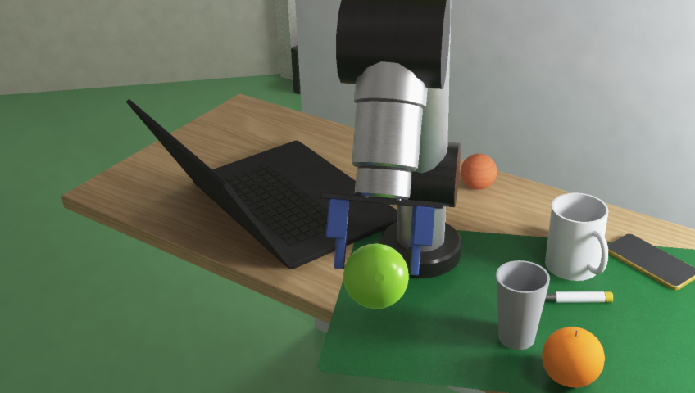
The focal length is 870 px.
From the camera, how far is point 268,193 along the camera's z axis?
63.29 inches

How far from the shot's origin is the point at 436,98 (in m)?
1.23

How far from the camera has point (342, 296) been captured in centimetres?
136.7

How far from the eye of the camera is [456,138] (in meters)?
2.00

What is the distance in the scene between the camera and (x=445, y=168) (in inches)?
51.68

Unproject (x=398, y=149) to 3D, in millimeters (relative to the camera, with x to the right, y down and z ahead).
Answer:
(53, -49, 904)

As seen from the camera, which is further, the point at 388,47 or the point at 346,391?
the point at 346,391

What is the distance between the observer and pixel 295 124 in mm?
1864

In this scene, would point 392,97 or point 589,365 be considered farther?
point 589,365

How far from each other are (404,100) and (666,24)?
901mm

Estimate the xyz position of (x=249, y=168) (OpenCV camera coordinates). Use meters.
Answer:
(-0.189, -0.055, 1.687)

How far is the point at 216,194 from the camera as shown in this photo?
1471mm

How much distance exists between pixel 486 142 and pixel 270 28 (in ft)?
7.62

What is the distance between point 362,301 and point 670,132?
1.02 metres

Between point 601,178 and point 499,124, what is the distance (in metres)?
0.25

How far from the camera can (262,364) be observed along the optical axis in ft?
8.23

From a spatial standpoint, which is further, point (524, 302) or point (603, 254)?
point (603, 254)

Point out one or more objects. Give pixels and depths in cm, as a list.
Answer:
- ball [479, 171]: 158.0 cm
- cup [520, 304]: 120.0 cm
